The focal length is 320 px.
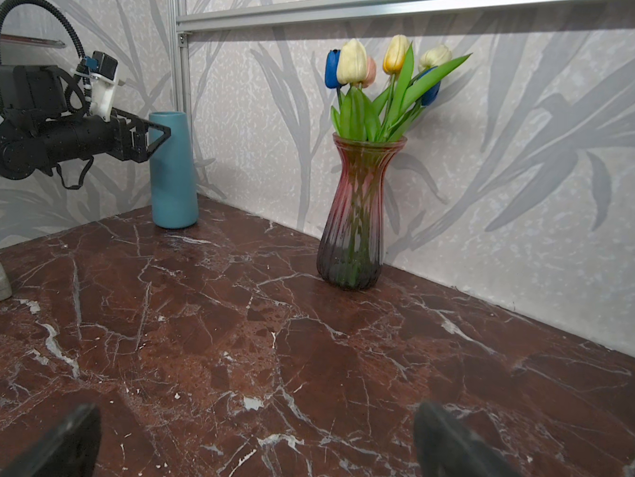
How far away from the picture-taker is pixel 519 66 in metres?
0.49

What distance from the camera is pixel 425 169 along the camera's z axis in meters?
0.59

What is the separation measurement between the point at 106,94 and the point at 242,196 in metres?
0.41

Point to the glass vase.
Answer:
[358, 213]

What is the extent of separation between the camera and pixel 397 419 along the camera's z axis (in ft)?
1.12

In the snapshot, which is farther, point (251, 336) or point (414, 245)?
point (414, 245)

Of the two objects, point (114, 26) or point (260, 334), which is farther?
point (114, 26)

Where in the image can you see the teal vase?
[174,182]

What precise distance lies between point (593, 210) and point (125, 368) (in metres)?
0.62

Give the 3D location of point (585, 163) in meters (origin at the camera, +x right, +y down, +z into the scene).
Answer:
(0.339, -0.093, 0.494)

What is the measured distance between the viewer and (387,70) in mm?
460

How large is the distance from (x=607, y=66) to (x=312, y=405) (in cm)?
50.9

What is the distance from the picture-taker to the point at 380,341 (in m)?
0.44

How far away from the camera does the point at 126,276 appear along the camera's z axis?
0.47 metres

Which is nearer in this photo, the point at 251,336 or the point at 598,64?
the point at 251,336

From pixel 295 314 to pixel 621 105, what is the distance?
1.520ft

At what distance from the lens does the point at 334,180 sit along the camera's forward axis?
678 mm

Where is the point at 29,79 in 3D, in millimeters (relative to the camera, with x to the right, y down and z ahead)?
(-373, -195, 348)

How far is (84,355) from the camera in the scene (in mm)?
331
